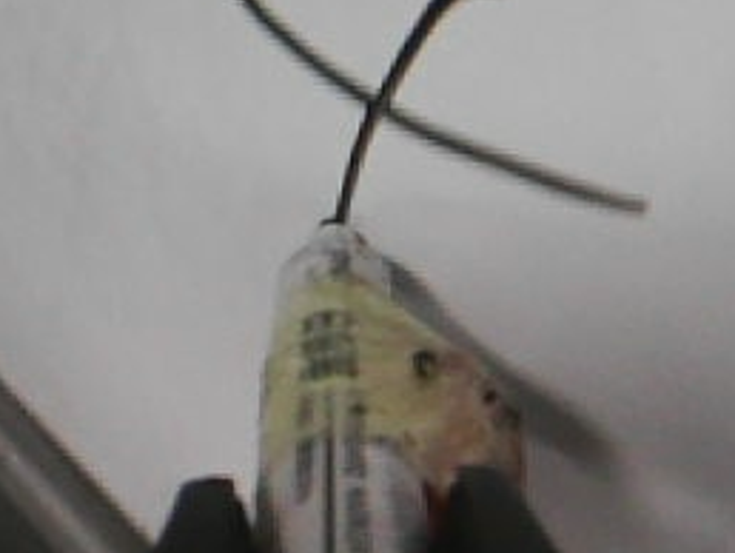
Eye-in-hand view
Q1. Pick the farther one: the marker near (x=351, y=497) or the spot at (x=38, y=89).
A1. The spot at (x=38, y=89).

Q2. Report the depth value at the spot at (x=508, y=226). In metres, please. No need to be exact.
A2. 0.19 m.

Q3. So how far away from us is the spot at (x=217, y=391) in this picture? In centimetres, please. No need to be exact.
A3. 24 cm.

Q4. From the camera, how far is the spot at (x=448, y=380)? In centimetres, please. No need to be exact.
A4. 14 cm.

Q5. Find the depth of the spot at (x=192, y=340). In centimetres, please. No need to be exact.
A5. 24 cm.

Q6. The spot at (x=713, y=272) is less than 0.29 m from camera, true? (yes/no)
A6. Yes.

